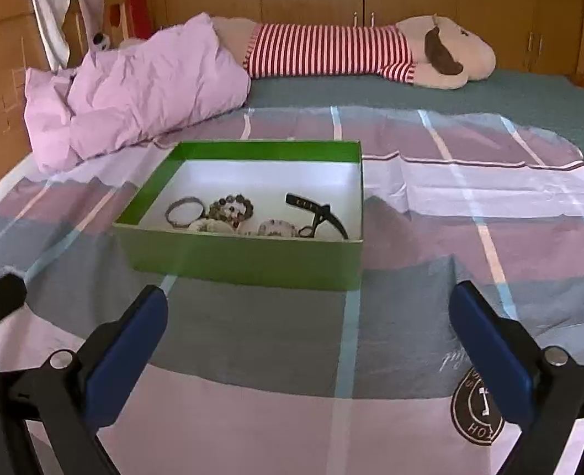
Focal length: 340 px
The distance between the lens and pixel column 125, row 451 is 8.8 inches.
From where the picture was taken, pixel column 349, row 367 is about 11.3 inches away.
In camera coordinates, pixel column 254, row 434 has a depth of 9.6 inches.
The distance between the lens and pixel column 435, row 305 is 12.5 inches.
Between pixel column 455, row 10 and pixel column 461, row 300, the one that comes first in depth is pixel column 461, row 300.
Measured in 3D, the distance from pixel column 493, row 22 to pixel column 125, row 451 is 61.3 inches.
